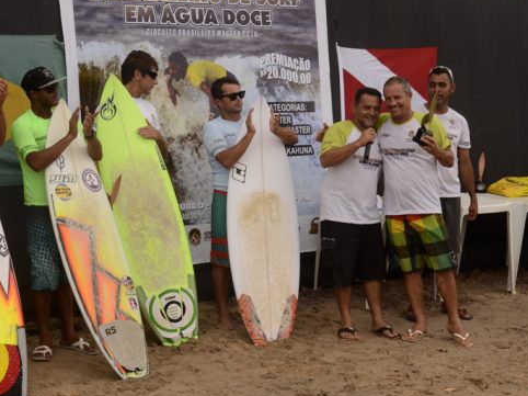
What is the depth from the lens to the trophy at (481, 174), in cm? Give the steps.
Edge pixels: (481, 152), (481, 192)
Actual size parallel to the image plane ≈ 31.0 cm
Size in the image = 192 - 152 = 40 px
Focal length ≈ 830 px
Distance from the camera = focal length · actual size / size in the image = 830 · 31.0 / 40 = 643.2 cm
